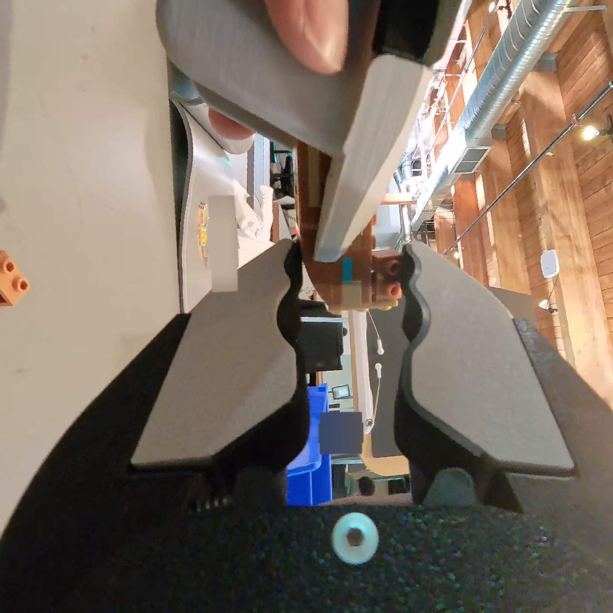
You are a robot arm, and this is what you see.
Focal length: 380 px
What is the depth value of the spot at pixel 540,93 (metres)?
I'd estimate 3.506 m.

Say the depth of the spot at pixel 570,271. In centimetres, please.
329.6 cm or so.

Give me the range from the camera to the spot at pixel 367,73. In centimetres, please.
Approximately 7.8 cm.

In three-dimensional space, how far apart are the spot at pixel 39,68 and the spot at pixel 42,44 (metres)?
roughly 0.011 m

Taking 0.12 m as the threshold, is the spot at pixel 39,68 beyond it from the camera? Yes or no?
yes

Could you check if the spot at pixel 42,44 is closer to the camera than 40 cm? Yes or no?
yes

